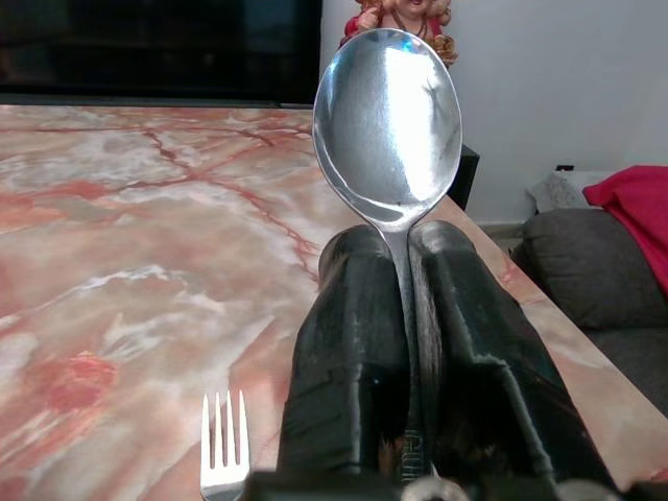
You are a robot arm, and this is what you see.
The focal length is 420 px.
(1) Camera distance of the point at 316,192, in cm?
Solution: The camera is 49.3 cm from the point at 316,192.
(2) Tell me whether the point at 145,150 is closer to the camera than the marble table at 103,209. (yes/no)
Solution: no
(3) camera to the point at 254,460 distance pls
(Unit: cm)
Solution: 21.2 cm.
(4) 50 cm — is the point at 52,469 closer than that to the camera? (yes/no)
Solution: yes
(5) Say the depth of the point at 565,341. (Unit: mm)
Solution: The depth is 312 mm.
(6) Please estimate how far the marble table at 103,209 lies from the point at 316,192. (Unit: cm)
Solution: They're about 22.5 cm apart.
